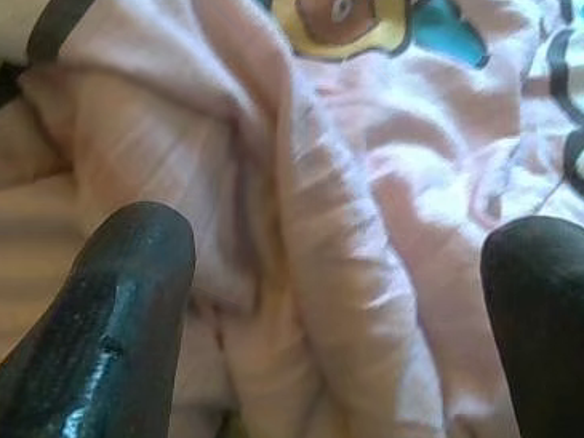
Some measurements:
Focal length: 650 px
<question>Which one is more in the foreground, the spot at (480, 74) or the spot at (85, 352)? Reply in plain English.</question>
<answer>From the camera's viewpoint, the closer of the spot at (480, 74) and the spot at (85, 352) is the spot at (85, 352).</answer>
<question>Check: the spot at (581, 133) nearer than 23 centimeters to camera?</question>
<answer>Nope.</answer>
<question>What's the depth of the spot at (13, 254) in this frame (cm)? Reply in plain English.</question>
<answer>As far as I can tell, the spot at (13, 254) is 18.1 centimeters from the camera.</answer>
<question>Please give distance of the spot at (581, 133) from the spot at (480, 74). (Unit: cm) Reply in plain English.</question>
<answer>The 3D distance between the spot at (581, 133) and the spot at (480, 74) comes to 5.7 centimeters.</answer>
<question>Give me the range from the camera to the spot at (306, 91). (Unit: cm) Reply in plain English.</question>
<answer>The camera is separated from the spot at (306, 91) by 19.6 centimeters.</answer>
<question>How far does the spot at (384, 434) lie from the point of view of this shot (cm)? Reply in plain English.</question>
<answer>The depth of the spot at (384, 434) is 19.2 centimeters.</answer>
